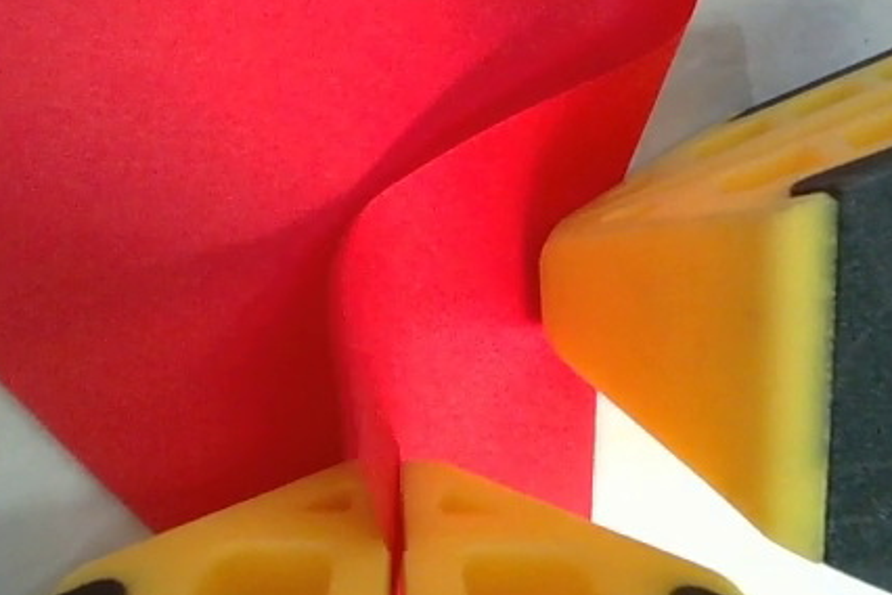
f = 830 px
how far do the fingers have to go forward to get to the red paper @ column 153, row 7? 11 mm
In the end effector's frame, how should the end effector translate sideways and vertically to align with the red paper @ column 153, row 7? Left by 24 mm, up by 53 mm
